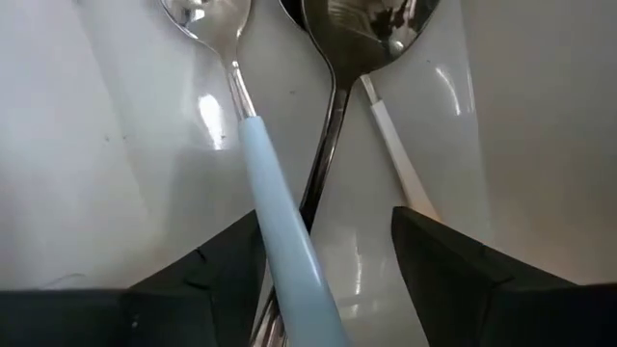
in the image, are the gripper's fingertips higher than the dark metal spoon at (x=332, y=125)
no
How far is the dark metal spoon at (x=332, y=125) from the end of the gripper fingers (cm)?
3.4 centimeters
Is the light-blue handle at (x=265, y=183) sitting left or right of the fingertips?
left
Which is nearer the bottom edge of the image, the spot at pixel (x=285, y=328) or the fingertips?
the spot at pixel (x=285, y=328)
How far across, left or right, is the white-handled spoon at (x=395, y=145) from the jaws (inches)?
right: 0.8 inches
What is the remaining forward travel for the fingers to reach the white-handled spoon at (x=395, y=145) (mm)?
7 millimeters
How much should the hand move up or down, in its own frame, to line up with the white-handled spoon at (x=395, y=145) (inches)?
up: 1.0 inches
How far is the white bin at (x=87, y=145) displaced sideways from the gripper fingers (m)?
left: 0.080 meters
